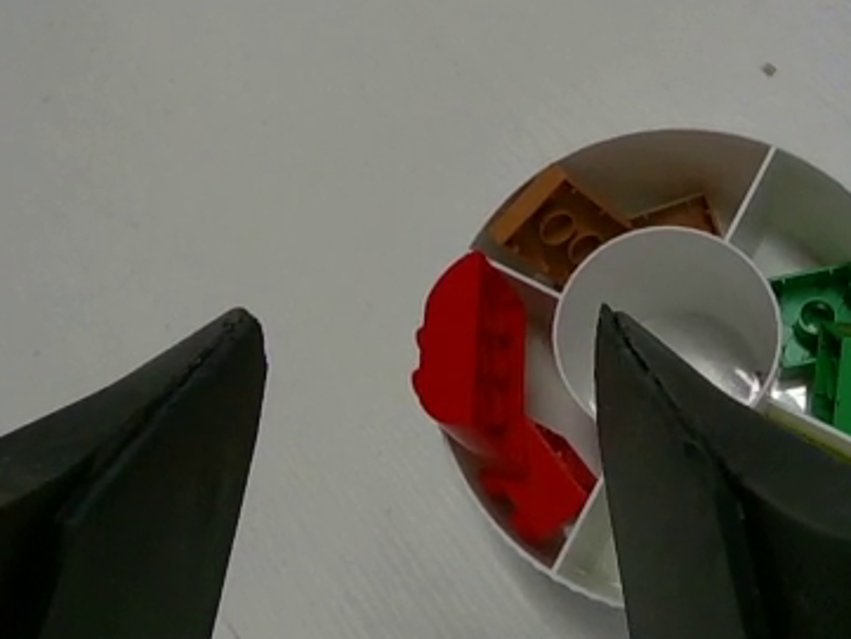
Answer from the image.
Question: From which side should air be blown at the round white divided bowl @ column 684, row 281 to move it away from the photo's middle, right or left?
Answer: left

Question: One statement says the round white divided bowl @ column 684, row 281 is right of the image centre; another says it is left. Which should be accepted, the second or the first?
Answer: the first

